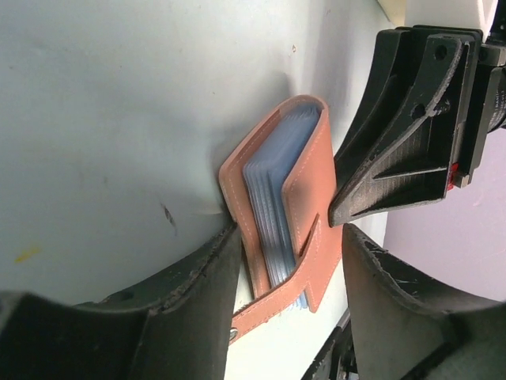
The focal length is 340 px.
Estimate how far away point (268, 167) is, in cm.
13.6
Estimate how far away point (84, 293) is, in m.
0.088
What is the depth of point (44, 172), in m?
0.075
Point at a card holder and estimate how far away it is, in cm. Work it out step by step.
Location: (310, 184)
Opposite edges: (273, 110), (287, 305)
Apparent size = sqrt((287 - 273)**2 + (305 - 110)**2) = 196 px
Physical size ~ 9.1 cm
Distance from the camera = focal length * physical size / apparent size = 340 * 9.1 / 196 = 15.8 cm
